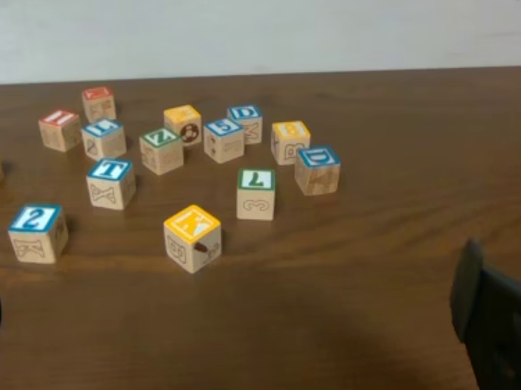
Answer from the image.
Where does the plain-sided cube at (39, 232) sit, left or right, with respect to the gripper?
Going by the photo, left.
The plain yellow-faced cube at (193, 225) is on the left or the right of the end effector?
Pretty sure it's left.
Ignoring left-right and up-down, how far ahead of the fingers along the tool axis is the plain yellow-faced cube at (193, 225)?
Still 19.2 cm.
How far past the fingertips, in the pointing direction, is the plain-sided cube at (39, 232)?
Still 18.5 cm.
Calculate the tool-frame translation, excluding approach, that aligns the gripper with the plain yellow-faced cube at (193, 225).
Move the gripper 2.1 cm left and 11.1 cm down.
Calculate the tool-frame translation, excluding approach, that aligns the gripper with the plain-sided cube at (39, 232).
In the gripper frame, pointing the fingers straight at the plain-sided cube at (39, 232) calls for a shift of 12.8 cm left and 11.3 cm down.
